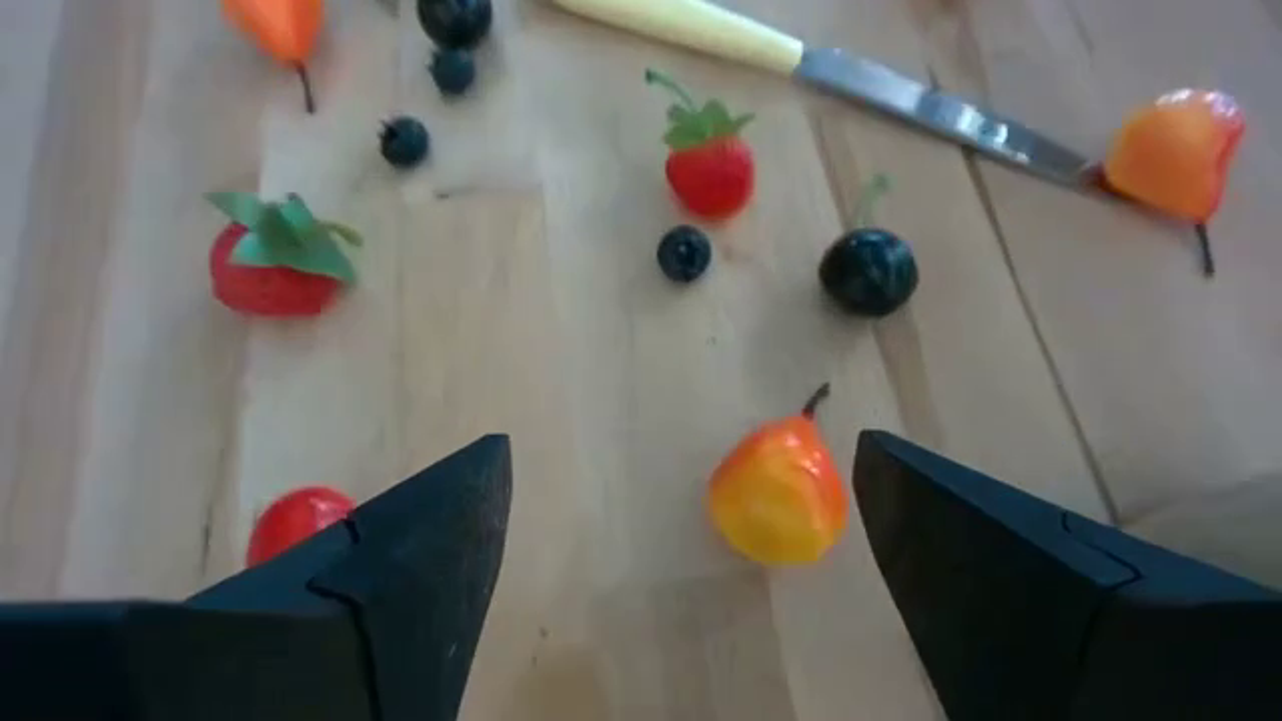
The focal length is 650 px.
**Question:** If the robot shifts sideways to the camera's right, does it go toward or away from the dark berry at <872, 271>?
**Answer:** toward

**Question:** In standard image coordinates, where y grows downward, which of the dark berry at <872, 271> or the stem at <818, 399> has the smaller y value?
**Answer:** the dark berry

